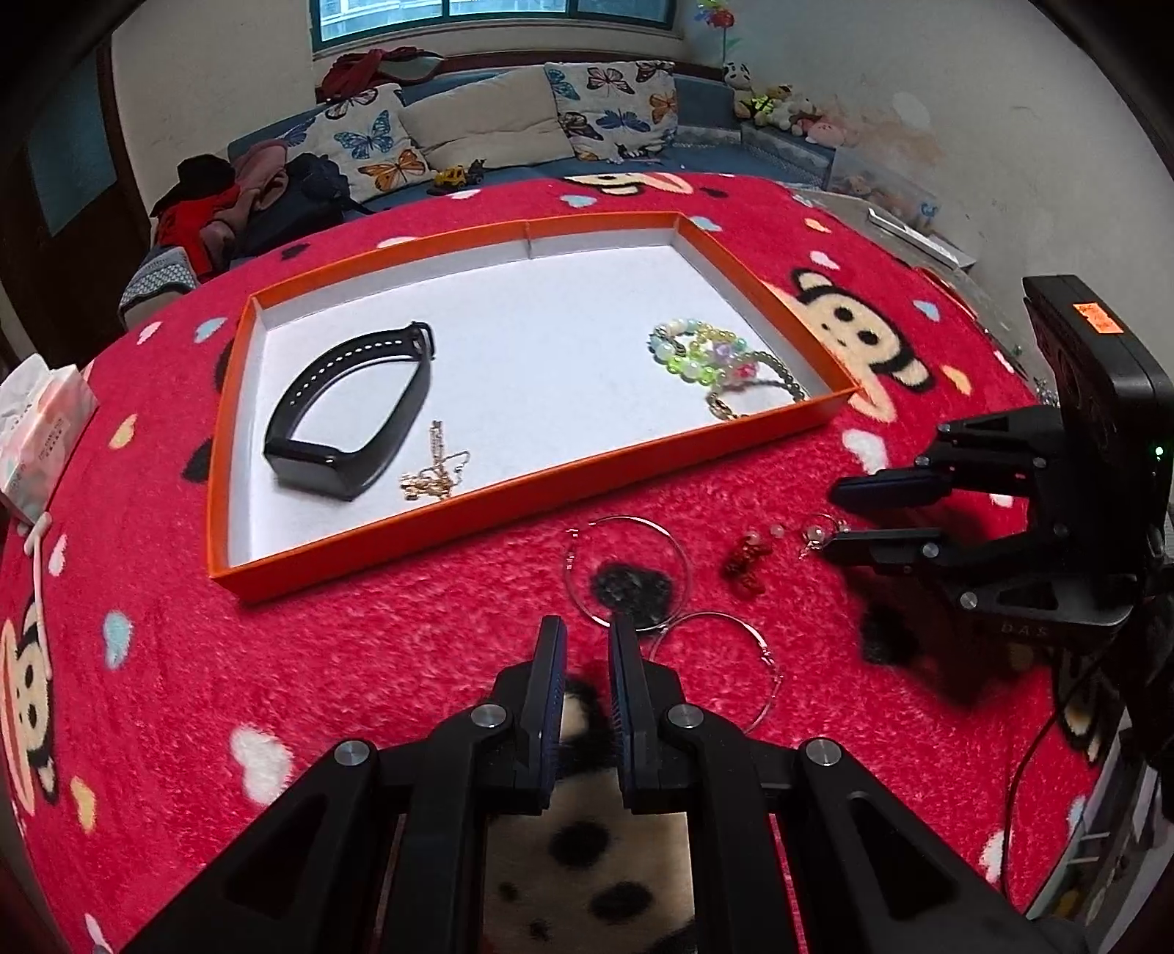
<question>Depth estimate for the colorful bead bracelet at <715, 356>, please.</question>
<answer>8.5 inches</answer>
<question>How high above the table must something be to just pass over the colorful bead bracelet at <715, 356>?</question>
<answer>0.7 inches</answer>
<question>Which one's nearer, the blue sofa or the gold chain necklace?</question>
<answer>The gold chain necklace</answer>
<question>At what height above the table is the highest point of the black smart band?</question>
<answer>1.1 inches</answer>
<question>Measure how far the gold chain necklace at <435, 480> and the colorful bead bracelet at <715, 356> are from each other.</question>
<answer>5.9 inches</answer>
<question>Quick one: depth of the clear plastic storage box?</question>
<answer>47.4 inches</answer>
